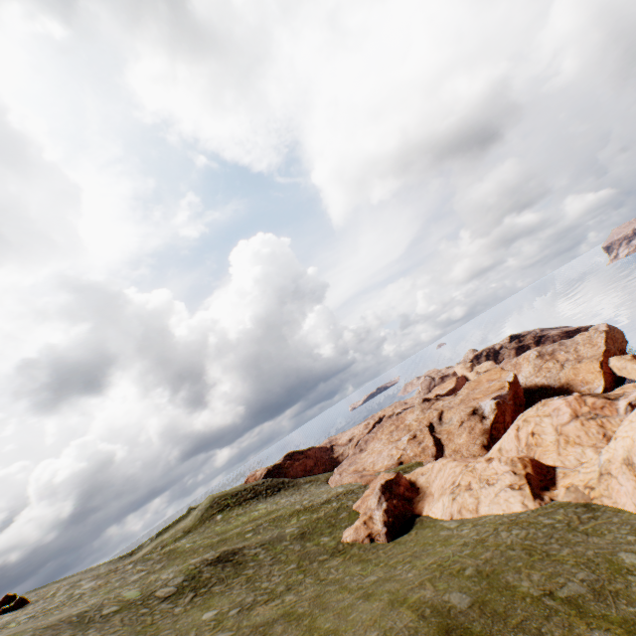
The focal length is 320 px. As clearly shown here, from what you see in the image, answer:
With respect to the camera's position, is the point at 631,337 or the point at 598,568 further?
the point at 631,337

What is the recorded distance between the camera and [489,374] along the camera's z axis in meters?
62.2

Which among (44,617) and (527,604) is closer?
(527,604)

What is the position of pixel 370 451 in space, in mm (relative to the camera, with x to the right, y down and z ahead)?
(9844, 25219, 60000)

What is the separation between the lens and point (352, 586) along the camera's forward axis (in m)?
17.8

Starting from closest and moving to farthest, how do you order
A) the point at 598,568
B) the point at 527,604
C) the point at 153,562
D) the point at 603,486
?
the point at 527,604 → the point at 598,568 → the point at 603,486 → the point at 153,562

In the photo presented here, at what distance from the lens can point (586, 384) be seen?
178 feet

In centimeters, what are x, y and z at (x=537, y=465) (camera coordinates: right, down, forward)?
(1620, 1091, 2352)

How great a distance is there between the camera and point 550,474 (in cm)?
2289

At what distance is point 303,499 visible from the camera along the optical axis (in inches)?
1866

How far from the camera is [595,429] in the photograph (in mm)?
25500

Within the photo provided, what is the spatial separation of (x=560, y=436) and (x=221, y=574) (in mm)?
29529

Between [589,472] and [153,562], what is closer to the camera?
[589,472]

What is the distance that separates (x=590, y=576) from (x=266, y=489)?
180ft

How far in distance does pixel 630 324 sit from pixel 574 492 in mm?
85803

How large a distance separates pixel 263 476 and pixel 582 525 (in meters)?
63.8

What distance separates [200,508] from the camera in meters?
61.1

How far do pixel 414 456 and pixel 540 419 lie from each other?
22.4 meters

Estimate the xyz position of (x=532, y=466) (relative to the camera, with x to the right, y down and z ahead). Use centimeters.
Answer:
(1569, 1088, 2330)

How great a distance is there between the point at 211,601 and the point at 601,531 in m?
22.5

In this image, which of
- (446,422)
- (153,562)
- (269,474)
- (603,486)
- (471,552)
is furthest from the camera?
(269,474)

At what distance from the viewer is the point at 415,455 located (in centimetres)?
4750

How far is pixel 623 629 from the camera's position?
977cm
